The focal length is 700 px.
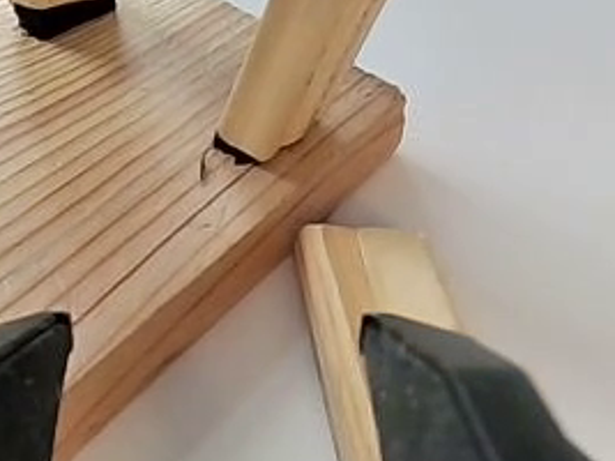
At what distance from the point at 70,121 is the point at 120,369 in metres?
0.081

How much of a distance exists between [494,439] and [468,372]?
11 millimetres

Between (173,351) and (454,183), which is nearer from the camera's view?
(173,351)

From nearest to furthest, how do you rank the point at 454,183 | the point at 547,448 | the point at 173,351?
the point at 547,448 < the point at 173,351 < the point at 454,183

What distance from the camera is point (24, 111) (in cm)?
19.7

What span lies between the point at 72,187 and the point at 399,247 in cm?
8.8

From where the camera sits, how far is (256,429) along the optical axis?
0.542 feet

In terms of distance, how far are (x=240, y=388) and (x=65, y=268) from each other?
52 mm

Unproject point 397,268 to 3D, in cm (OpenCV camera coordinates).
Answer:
(2.3, 1.0, 18.6)

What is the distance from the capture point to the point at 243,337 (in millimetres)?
184

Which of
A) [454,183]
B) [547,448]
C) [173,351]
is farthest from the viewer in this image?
[454,183]

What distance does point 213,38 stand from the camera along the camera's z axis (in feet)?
0.780

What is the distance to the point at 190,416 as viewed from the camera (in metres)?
0.165

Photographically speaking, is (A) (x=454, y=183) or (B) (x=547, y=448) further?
(A) (x=454, y=183)

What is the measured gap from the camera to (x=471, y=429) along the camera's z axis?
2.73 inches

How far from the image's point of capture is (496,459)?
0.065m

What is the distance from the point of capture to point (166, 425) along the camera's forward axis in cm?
16.2

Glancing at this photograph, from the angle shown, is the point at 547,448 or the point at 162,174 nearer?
the point at 547,448

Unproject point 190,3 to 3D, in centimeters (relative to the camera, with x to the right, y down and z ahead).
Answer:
(-4.2, -7.9, 25.0)

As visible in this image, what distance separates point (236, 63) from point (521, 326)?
0.391ft

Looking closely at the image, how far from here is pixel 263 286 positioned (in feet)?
0.649

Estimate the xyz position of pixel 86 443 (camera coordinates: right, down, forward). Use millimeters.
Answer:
(-51, 49, 154)

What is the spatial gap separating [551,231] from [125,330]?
145 mm
